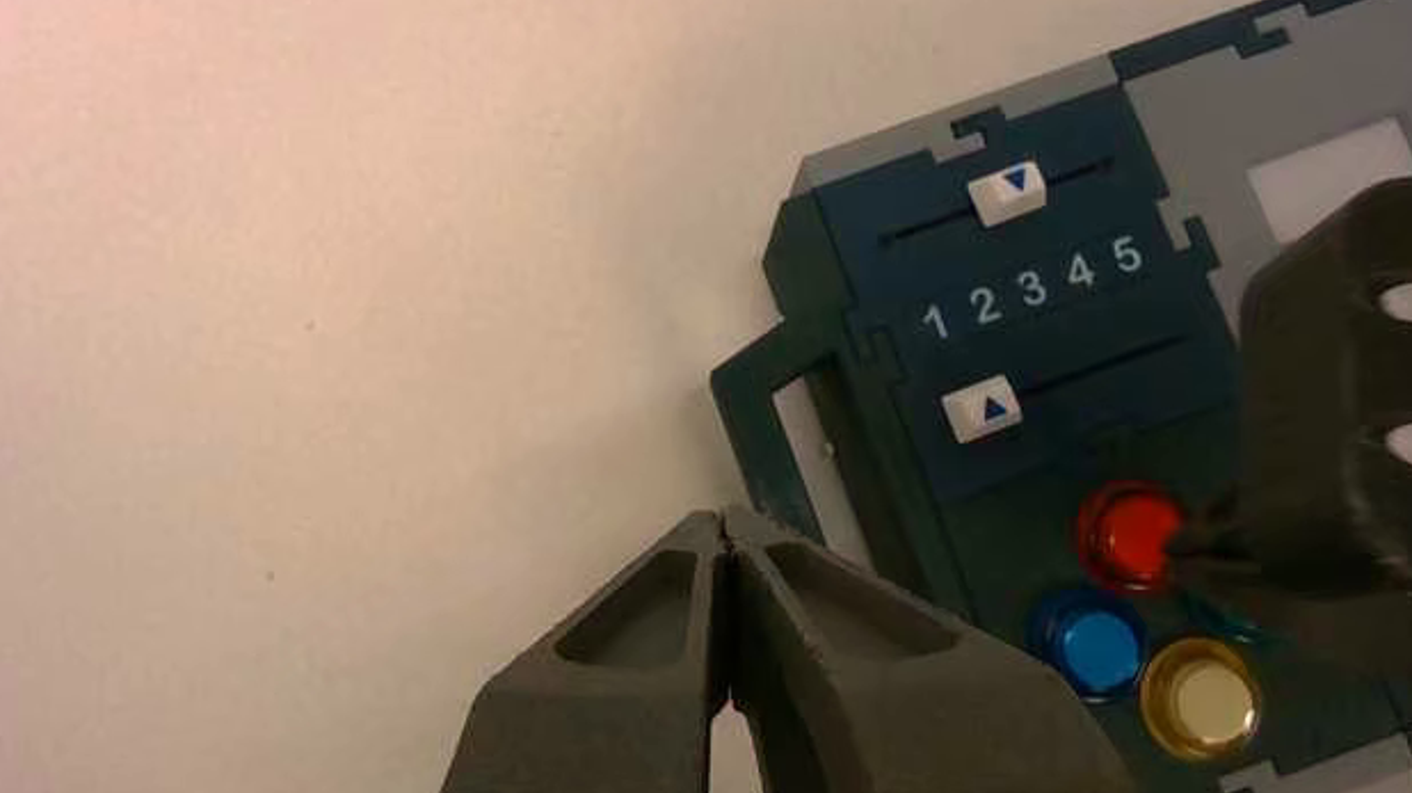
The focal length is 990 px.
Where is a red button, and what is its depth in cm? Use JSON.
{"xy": [1125, 524], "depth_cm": 27.0}
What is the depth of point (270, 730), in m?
0.360
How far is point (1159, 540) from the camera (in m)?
0.269
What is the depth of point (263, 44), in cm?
39.4
